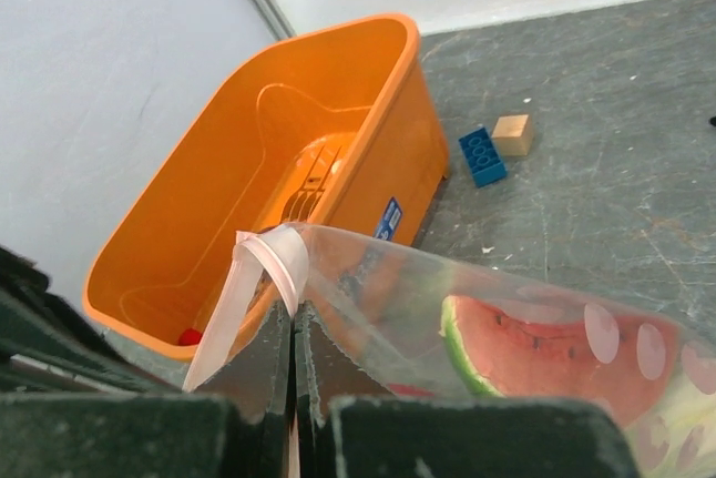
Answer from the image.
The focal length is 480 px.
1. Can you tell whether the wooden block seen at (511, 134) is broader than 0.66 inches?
yes
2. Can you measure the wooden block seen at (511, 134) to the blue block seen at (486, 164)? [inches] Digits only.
1.5
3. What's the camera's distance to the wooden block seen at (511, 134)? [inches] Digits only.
18.6
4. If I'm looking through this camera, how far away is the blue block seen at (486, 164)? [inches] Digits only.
18.9
